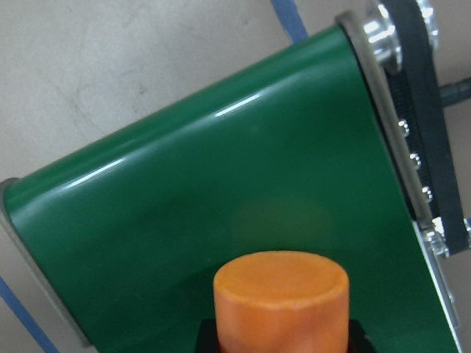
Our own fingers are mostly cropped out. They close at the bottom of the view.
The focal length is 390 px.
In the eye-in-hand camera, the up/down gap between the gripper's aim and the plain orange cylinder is 0.031 meters up.
